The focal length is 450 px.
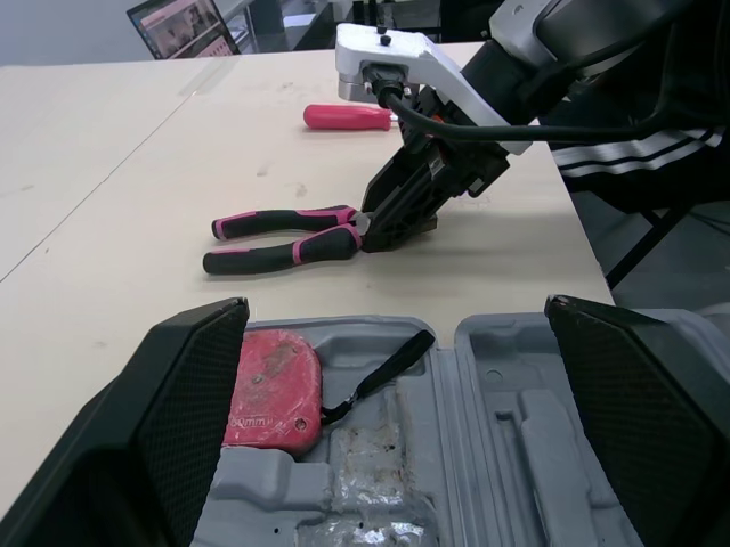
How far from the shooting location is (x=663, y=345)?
6.9 cm

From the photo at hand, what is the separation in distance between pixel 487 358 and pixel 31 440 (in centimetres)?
22.0

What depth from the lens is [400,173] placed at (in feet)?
0.938

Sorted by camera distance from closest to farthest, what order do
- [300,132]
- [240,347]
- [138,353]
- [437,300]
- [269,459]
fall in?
[138,353] → [240,347] → [269,459] → [437,300] → [300,132]

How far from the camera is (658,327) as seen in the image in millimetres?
73

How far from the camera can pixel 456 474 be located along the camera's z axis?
170 mm

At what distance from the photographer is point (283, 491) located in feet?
0.560

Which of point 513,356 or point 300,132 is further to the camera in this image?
point 300,132

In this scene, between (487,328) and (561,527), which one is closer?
(561,527)

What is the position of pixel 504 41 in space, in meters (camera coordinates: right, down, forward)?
(0.070, -0.114, 0.220)

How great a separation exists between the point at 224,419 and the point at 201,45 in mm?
1059

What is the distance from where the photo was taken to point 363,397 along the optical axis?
0.663 ft

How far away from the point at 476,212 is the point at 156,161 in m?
0.302

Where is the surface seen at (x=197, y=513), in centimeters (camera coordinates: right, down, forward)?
(-2.7, 4.0, 7.4)

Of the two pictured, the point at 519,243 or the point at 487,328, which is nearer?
the point at 487,328

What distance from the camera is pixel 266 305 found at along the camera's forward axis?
265 millimetres

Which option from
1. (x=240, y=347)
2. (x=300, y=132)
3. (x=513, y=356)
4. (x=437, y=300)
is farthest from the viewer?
(x=300, y=132)

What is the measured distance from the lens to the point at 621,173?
85.0 cm

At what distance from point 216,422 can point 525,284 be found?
8.32 inches

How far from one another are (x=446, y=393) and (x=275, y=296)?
0.399 feet

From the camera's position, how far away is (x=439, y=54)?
22.2 cm

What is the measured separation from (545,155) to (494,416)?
25.3 centimetres

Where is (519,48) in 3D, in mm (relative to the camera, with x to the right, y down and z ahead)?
(76, -109, 215)
